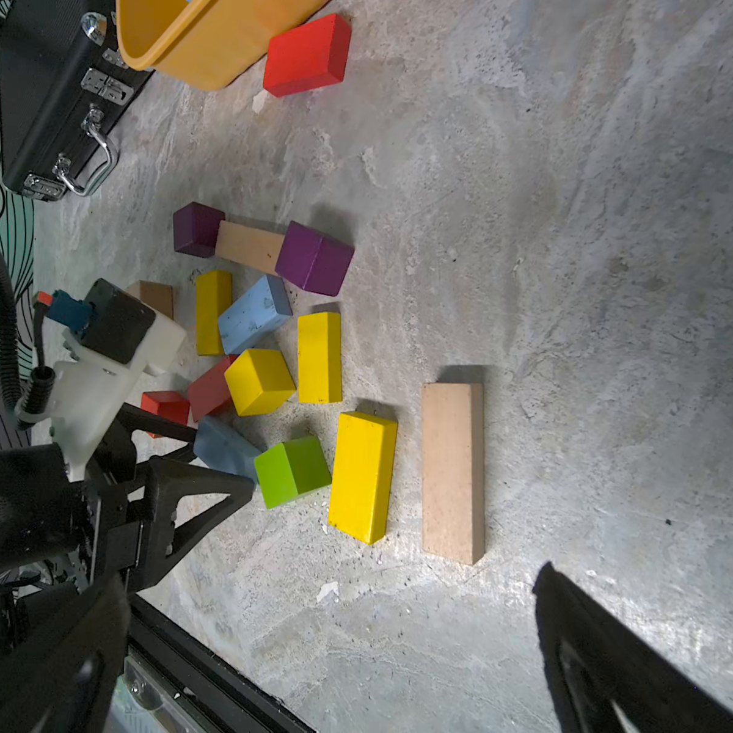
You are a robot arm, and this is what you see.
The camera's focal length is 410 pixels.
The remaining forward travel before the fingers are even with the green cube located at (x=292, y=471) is 4.8 in.
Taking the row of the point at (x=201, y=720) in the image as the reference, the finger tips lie above it.
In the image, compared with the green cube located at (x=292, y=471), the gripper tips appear lower.
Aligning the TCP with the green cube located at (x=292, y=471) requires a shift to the left.
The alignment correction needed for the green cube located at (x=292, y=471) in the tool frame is 0.7 in to the left and 2.7 in down.
